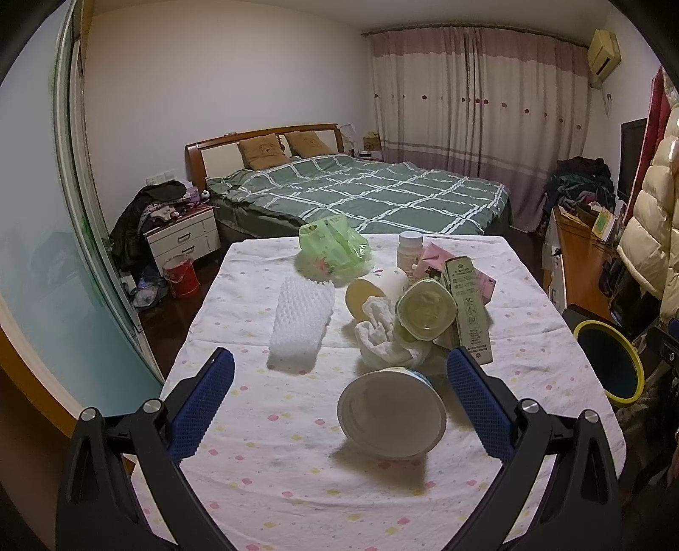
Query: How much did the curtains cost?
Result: The photo can't show what the curtains cost, so I can't tell.
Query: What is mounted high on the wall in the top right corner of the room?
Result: It is an air conditioner.
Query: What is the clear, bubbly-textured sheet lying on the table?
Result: A piece of bubble wrap.
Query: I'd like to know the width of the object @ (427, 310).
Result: Approx. 2.0 inches
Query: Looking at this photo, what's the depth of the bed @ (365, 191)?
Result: Approx. 64.2 inches
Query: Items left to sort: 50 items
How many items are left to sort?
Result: There are 50 items left to sort.
